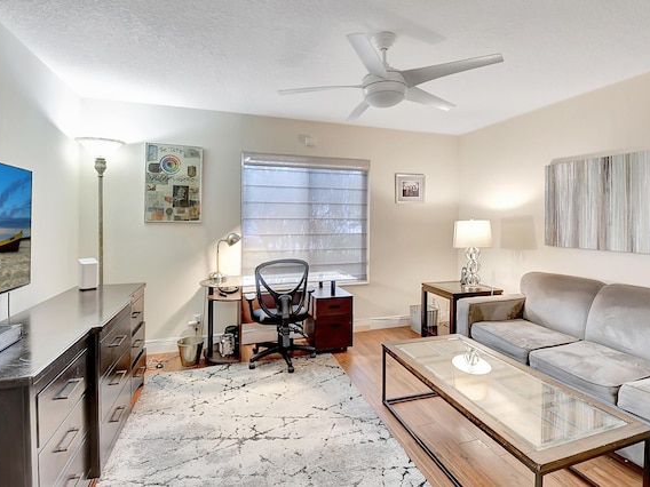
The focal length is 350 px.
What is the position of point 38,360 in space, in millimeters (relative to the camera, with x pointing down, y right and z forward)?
(438, -1070, 1323)

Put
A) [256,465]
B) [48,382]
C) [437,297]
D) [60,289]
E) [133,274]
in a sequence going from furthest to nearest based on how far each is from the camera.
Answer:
[437,297] → [133,274] → [60,289] → [256,465] → [48,382]

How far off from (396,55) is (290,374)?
2.63 metres

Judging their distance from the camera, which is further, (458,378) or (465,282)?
(465,282)

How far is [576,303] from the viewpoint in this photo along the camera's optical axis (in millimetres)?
2818

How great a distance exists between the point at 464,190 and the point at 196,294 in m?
3.47

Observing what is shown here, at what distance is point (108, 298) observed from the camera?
236 centimetres

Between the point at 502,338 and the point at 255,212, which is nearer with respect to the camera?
the point at 502,338

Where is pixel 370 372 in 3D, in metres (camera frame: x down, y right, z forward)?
(1.14, 0.40, 3.08)

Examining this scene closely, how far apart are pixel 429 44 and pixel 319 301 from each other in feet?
7.69

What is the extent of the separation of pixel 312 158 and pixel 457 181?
6.50ft

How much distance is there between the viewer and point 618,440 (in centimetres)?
139

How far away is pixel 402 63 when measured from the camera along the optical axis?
8.22ft

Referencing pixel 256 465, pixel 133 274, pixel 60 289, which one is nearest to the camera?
pixel 256 465

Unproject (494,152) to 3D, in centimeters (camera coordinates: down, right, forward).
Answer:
(-105, 196, 399)

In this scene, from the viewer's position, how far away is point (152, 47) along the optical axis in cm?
232

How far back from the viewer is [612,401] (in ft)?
6.33

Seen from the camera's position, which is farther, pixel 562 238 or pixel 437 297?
pixel 437 297

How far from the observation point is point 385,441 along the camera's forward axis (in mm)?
2082

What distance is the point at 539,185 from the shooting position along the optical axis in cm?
347

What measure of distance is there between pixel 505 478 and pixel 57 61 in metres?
3.85

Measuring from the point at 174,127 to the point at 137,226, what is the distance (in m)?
1.05

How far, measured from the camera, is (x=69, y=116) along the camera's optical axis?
2.95 meters
